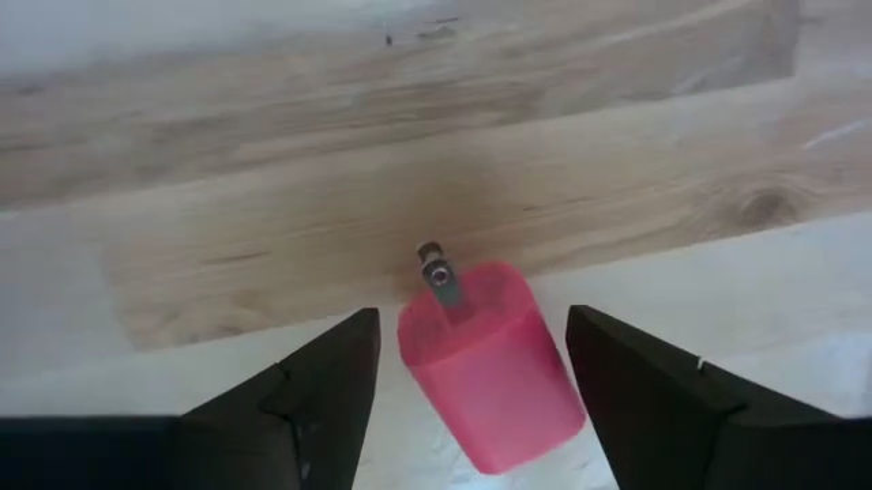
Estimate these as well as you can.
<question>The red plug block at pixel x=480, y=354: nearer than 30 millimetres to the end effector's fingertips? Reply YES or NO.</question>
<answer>YES</answer>
